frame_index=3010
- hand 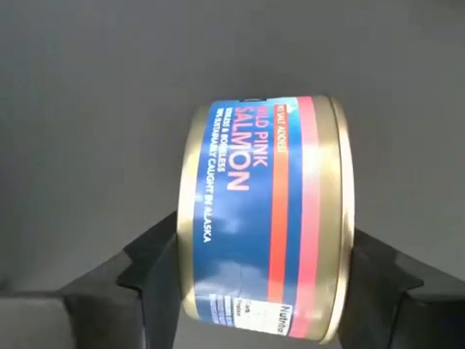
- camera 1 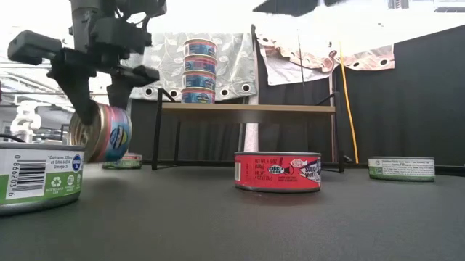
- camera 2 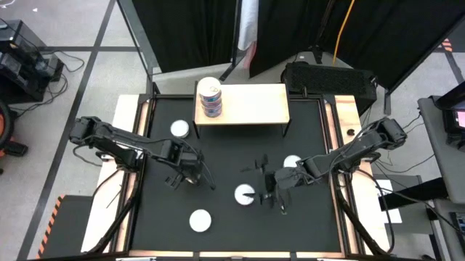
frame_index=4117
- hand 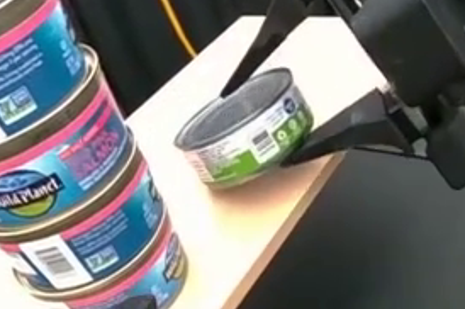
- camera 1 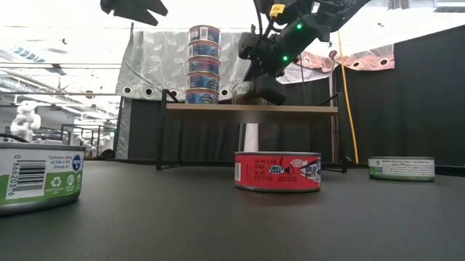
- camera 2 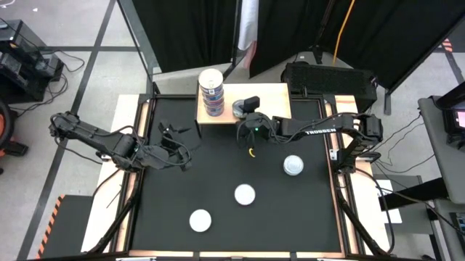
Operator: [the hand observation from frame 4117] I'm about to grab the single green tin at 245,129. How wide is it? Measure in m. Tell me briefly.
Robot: The estimated width of the single green tin at 245,129 is 0.077 metres.
